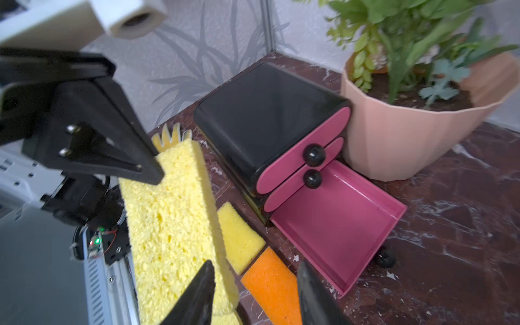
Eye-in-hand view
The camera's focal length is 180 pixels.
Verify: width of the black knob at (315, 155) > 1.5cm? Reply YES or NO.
YES

